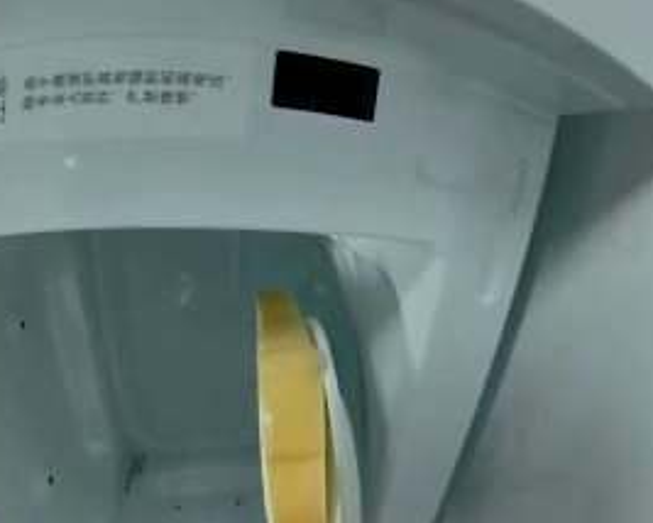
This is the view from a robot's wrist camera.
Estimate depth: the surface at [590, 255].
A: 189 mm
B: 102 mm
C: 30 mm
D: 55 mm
B
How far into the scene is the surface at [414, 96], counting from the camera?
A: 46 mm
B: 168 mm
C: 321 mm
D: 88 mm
D
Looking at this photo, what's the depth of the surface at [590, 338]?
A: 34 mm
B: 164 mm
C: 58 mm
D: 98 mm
D
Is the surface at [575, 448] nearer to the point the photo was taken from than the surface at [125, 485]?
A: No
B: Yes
B
